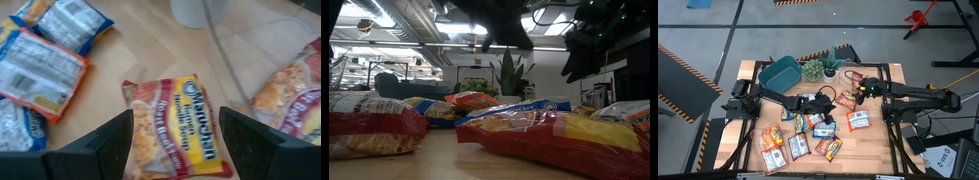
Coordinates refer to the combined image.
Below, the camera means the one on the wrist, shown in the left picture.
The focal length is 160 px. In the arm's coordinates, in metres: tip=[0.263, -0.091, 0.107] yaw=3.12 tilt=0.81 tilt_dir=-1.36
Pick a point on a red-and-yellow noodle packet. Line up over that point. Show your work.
Red-and-yellow noodle packet: pixel (175, 124)
Spot straight below the gripper: (187, 136)
Error right in the image ≈ -0.012 m
Error up in the image ≈ 0.013 m
Image right, in the arm's axes = (cos(yaw), sin(yaw)) = (cos(3.12), sin(3.12)) = (-1.000, 0.022)
Image up, in the arm's axes = (-sin(yaw), cos(yaw)) = (-0.022, -1.000)
Move = error right · image right + error up · image up = -0.012 · (-1.000, 0.022) + 0.013 · (-0.022, -1.000) = (0.012, -0.013) m
Target = tip + move = (0.263, -0.091) + (0.012, -0.013) = (0.275, -0.104) m
Length of the move = √(0.012² + (-0.013)²) = 0.018 m
Lined up already (within 0.02 m)? 0.018 < 0.02, so yes
